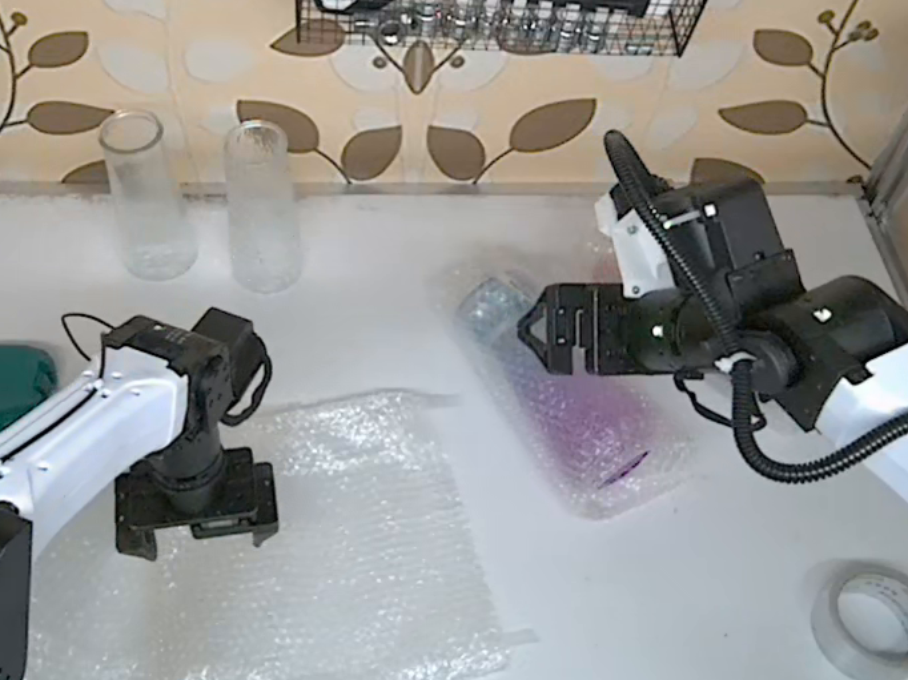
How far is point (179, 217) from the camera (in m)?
1.112
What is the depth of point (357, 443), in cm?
98.8
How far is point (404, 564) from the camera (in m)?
0.916
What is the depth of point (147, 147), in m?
1.002
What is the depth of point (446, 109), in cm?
117.6
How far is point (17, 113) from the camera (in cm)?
118.8
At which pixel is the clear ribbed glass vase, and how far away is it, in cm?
(268, 238), 109.2 cm
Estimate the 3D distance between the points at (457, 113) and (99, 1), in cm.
42.9
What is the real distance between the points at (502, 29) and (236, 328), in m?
0.385
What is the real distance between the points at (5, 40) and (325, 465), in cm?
59.8
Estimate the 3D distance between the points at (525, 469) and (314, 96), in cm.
49.5
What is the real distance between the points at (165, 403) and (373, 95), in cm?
62.8
